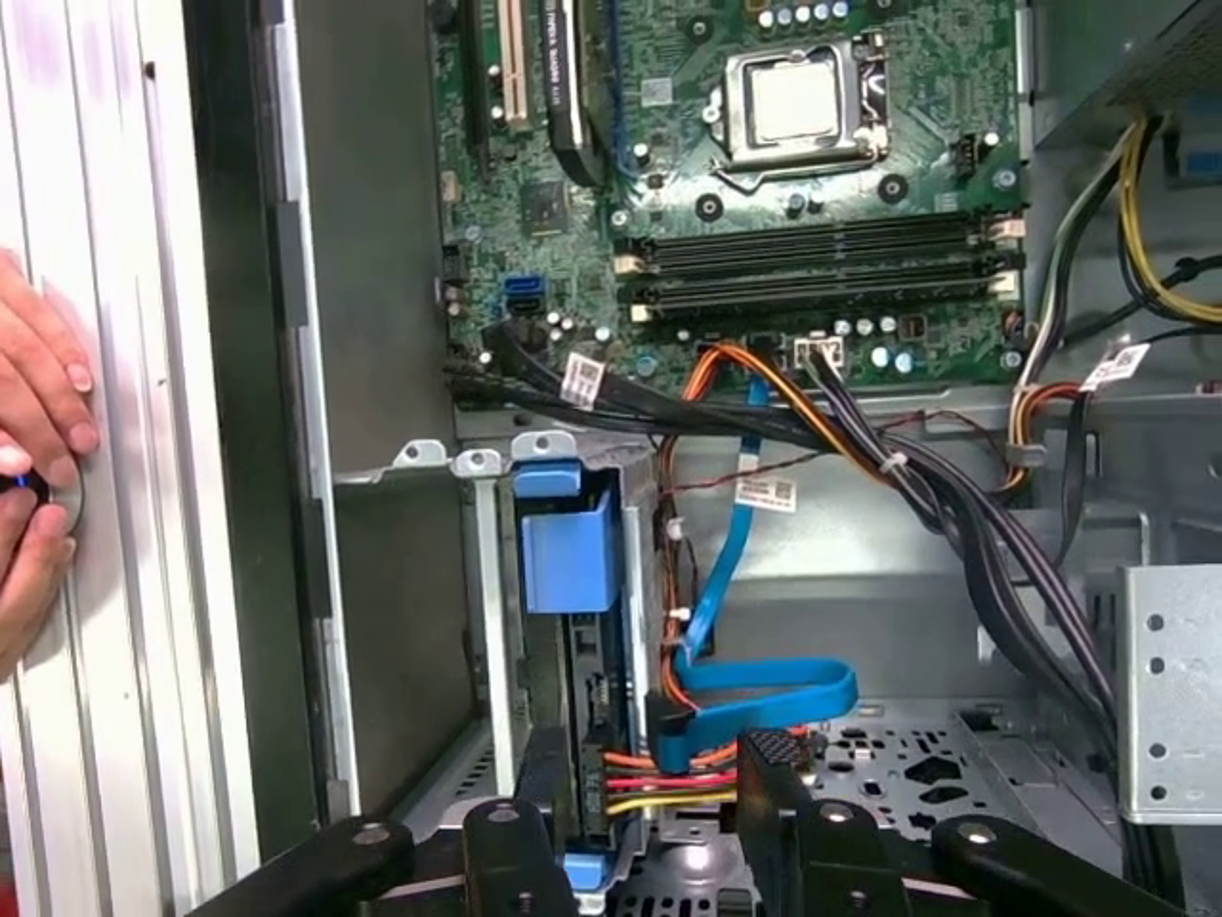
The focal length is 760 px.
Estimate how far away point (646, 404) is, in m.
0.265
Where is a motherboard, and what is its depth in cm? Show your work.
Location: (676, 176)
Endpoints: (440, 194), (1022, 194)
Span in the image = 1022 - 440 = 582 px
Actual span ~ 24.5 cm
Distance = focal length * actual span / span in the image = 760 * 24.5 / 582 = 32.0 cm
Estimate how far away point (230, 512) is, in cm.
19.5
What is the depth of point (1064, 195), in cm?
30.9
